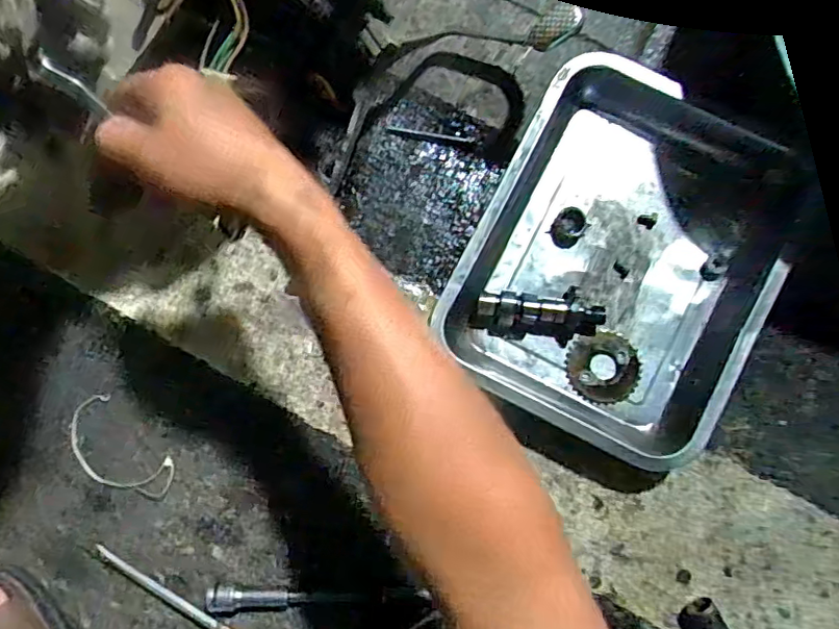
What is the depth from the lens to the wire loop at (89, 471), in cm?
55.4
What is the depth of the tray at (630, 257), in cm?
51.9
